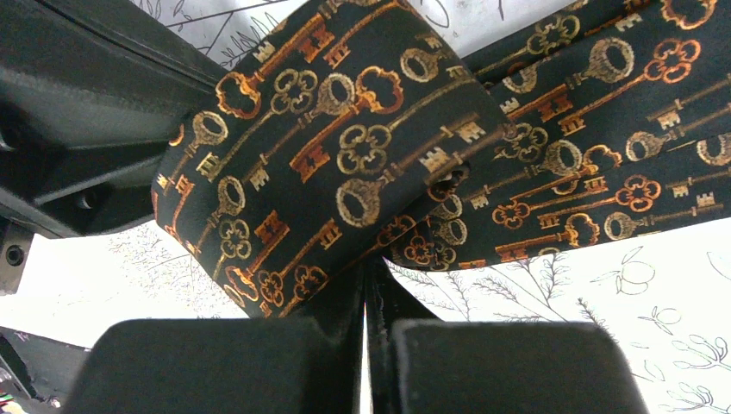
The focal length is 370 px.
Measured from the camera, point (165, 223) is 105 millimeters away.
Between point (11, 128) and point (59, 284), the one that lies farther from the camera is point (59, 284).
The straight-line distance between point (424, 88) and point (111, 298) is 245 millimeters.
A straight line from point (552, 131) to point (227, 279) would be 96 millimeters long.
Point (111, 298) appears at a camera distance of 231 millimeters.
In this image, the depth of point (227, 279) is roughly 97 millimeters.
